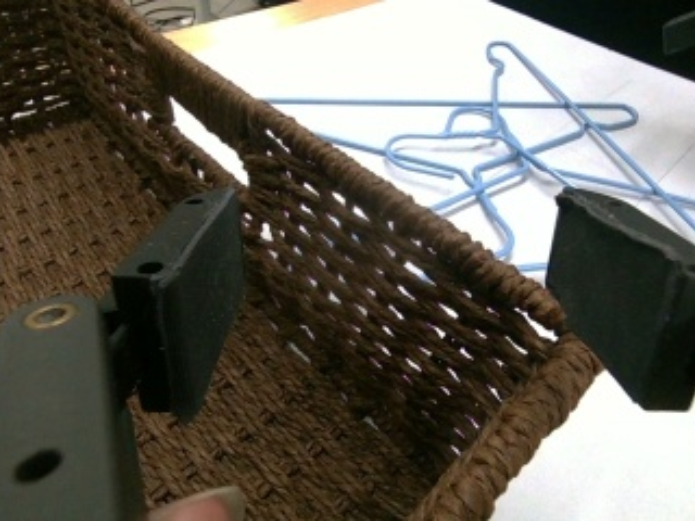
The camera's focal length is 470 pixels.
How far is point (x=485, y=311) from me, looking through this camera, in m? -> 0.135 m
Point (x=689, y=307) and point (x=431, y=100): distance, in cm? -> 38.3 cm
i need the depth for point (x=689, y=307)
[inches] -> 2.8 in
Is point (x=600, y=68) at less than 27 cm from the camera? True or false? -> false
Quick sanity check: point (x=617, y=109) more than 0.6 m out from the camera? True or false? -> false
